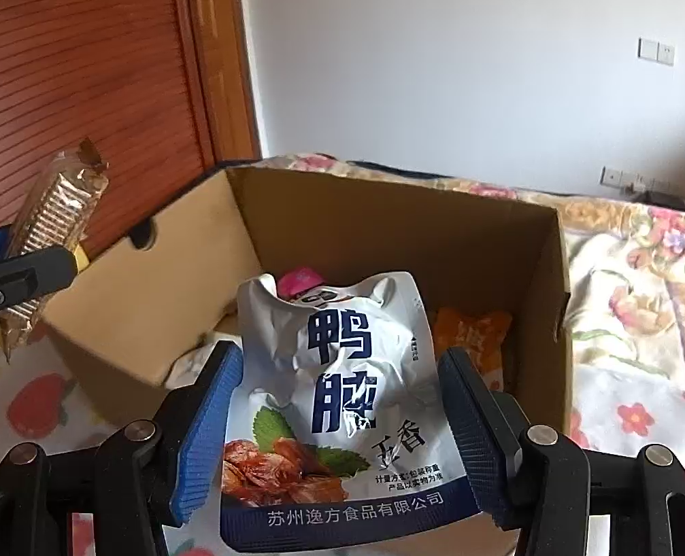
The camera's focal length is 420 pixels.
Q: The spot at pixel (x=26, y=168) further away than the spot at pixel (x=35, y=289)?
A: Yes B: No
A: A
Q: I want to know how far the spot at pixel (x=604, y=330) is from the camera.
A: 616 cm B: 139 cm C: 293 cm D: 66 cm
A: D
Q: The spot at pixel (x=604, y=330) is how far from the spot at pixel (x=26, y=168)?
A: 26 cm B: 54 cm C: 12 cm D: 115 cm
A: D
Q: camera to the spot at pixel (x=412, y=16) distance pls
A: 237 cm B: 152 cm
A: B
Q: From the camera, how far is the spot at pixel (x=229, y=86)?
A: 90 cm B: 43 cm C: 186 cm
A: C
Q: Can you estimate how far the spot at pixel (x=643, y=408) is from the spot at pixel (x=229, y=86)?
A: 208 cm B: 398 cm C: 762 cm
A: A
